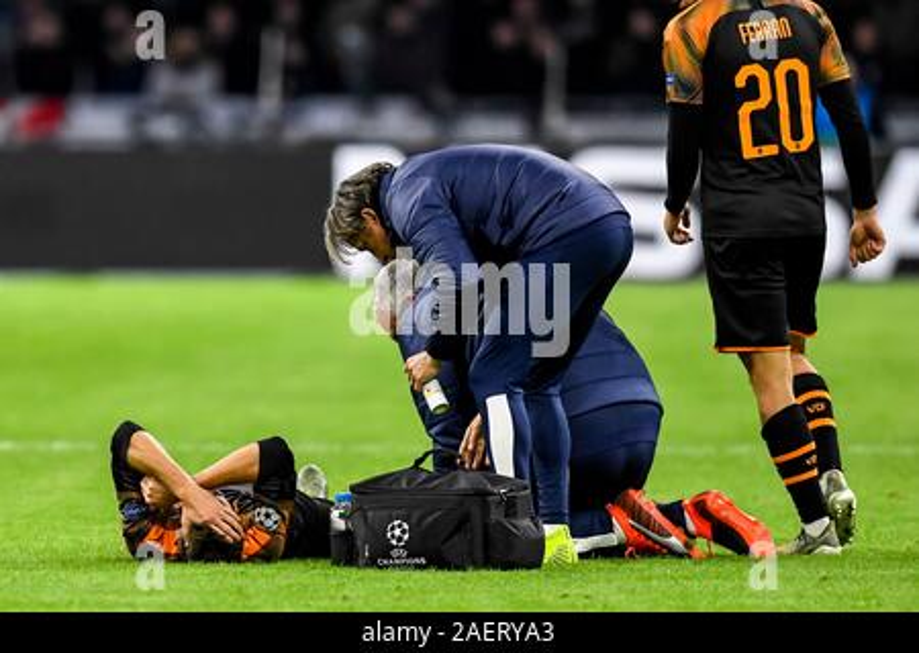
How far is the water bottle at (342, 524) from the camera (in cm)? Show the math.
Edge pixels: (340, 492), (342, 565)
True size ≈ 27.6 cm
Size in the image = √((342 - 340)² + (565 - 492)²) = 73 px
Focal length ≈ 2370 px
Distance = focal length × true size / size in the image = 2370 × 27.6 / 73 = 896.1 cm
